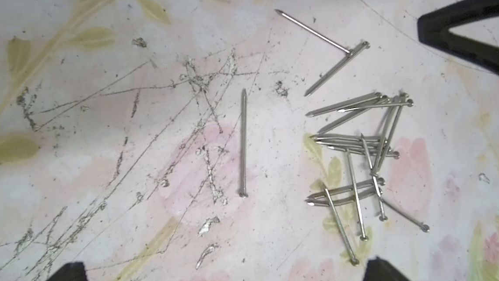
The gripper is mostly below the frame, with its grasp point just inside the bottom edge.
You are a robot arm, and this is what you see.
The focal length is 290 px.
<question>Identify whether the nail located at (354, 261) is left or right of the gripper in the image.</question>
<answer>Right</answer>
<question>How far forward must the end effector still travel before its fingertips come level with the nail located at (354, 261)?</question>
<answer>106 millimetres</answer>
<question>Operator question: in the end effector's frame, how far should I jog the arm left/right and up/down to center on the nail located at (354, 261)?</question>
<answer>Right 110 millimetres, down 131 millimetres</answer>
